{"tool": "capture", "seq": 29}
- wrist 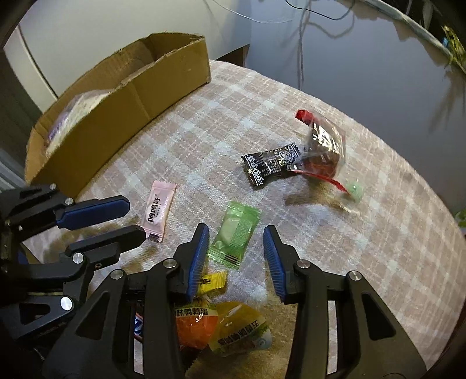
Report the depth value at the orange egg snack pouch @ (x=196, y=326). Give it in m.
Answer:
It's about 0.080 m away.
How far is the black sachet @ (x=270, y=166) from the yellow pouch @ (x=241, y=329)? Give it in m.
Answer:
Somewhere around 0.120 m.
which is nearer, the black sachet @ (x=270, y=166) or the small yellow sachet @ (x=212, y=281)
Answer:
Closer: the small yellow sachet
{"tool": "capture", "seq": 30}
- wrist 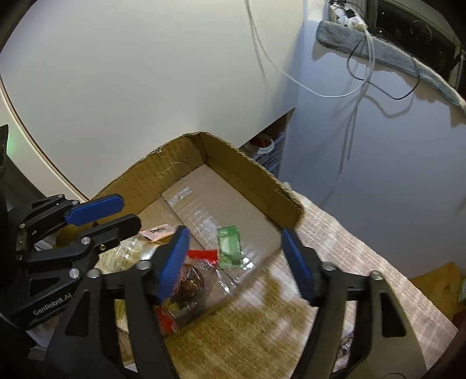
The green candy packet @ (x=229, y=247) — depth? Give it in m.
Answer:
It's roughly 0.178 m from the lens.
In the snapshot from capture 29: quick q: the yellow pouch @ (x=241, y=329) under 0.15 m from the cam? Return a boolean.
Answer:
True
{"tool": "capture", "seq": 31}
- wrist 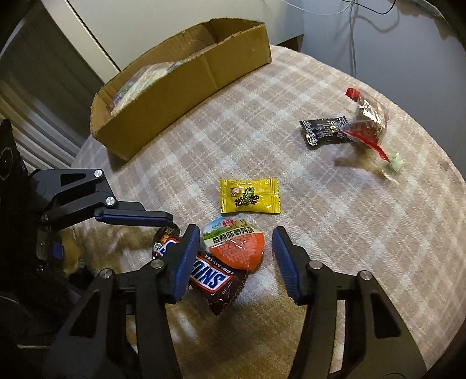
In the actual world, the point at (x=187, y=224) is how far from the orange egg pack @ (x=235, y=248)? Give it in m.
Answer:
Somewhere around 0.054 m.
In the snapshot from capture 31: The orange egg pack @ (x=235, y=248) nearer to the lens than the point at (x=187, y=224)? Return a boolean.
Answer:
True
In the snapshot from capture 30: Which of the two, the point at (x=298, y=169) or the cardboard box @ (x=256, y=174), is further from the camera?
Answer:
That would be the point at (x=298, y=169).
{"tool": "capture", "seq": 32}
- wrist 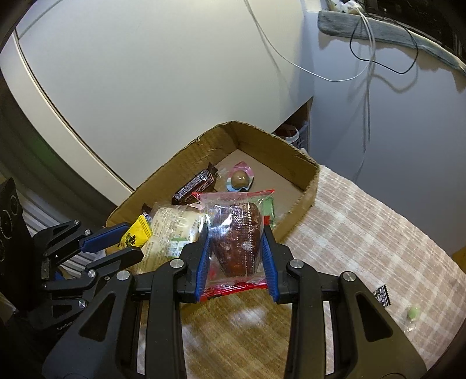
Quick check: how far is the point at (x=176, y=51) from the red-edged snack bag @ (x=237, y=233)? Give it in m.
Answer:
That's roughly 0.287 m.
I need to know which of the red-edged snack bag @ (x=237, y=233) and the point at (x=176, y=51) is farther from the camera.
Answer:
The farther one is the point at (x=176, y=51).
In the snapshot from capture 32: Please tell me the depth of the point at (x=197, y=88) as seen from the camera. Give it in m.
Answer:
Approximately 0.286 m.
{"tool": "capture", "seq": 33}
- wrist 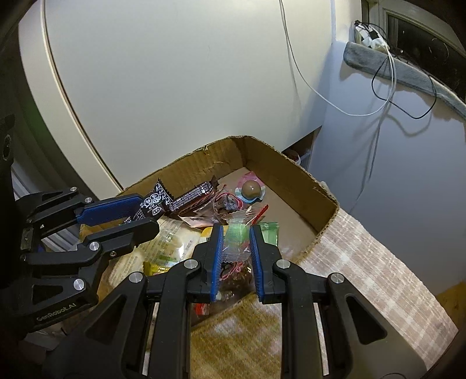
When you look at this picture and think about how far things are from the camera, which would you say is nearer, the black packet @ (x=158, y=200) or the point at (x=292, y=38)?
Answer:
The black packet @ (x=158, y=200) is the nearer one.
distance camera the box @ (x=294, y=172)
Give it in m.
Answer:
The depth is 0.193 m.
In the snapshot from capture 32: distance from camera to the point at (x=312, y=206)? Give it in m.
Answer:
0.211 m from the camera.
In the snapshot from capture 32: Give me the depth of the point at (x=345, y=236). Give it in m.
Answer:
Its depth is about 0.175 m.
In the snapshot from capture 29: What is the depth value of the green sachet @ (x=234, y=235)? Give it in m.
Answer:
0.124 m from the camera.
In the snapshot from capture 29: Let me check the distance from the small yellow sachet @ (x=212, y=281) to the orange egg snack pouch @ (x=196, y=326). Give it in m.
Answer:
Around 0.032 m.
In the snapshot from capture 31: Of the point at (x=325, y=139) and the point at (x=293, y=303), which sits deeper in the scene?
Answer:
The point at (x=325, y=139), it's more distant.
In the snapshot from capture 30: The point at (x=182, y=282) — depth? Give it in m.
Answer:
Depth: 0.133 m.
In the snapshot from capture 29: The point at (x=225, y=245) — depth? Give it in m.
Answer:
Looks like 0.123 m.
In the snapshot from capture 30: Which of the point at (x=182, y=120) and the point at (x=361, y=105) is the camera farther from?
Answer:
The point at (x=361, y=105) is more distant.
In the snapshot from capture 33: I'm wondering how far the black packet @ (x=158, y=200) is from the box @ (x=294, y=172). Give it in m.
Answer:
About 0.143 m, straight-line.
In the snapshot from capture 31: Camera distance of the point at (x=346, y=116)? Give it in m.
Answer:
That's 0.152 m.
